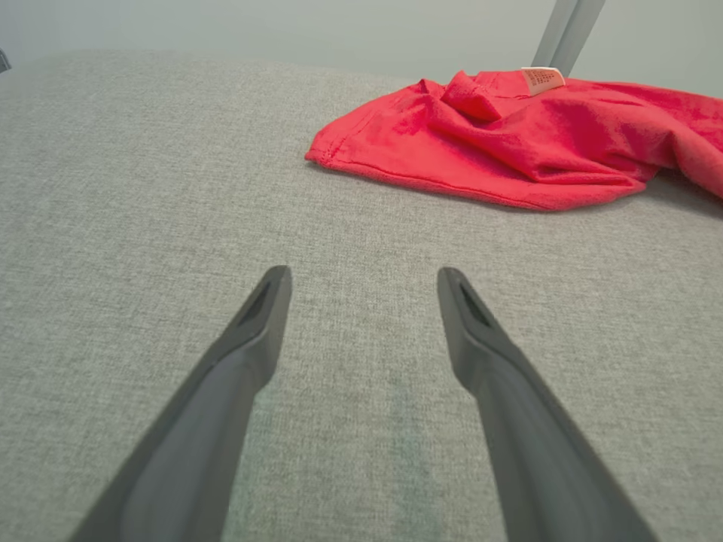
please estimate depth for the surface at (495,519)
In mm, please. about 117 millimeters
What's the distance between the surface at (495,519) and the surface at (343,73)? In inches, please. about 13.4 inches
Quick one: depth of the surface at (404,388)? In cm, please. about 13.7 centimeters
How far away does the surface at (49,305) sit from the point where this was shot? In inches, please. about 5.5 inches
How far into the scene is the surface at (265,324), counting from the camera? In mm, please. about 81 millimeters
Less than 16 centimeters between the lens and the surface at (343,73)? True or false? false
